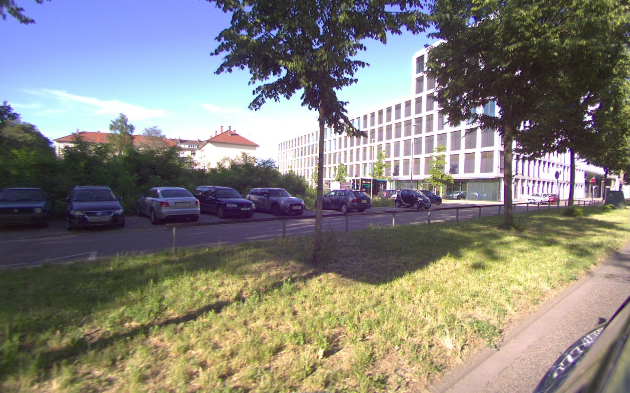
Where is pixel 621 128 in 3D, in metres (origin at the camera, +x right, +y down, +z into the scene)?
(17.70, -3.52, 18.53)

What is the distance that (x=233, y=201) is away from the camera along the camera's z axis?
15.4 m

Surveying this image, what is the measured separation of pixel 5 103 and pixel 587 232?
233 feet

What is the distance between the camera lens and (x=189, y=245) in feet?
28.5

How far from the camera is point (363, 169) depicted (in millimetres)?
72284

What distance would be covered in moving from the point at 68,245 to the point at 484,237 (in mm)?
11449

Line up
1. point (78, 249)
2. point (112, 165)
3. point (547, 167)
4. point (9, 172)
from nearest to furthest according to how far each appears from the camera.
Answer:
point (78, 249)
point (9, 172)
point (112, 165)
point (547, 167)

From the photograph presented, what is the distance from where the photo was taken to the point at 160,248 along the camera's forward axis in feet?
26.9

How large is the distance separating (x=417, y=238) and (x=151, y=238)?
786 cm

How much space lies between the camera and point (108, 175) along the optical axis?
19.5 meters

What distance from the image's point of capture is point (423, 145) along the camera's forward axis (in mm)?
54981

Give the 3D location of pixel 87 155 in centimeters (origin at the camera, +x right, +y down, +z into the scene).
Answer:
(-1363, -222, 1991)

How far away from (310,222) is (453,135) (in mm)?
42311

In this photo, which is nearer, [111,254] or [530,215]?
[111,254]

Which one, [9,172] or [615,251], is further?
[9,172]

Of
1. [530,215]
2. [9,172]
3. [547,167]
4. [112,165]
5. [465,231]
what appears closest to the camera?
[465,231]

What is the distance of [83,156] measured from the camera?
706 inches

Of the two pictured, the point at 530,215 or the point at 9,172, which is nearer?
the point at 530,215

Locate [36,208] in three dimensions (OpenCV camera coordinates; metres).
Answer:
(-9.52, 0.52, 11.30)

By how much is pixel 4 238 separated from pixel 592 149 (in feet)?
94.8

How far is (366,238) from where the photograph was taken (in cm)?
828

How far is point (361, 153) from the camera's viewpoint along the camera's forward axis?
236 ft

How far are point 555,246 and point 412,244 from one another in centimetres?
372
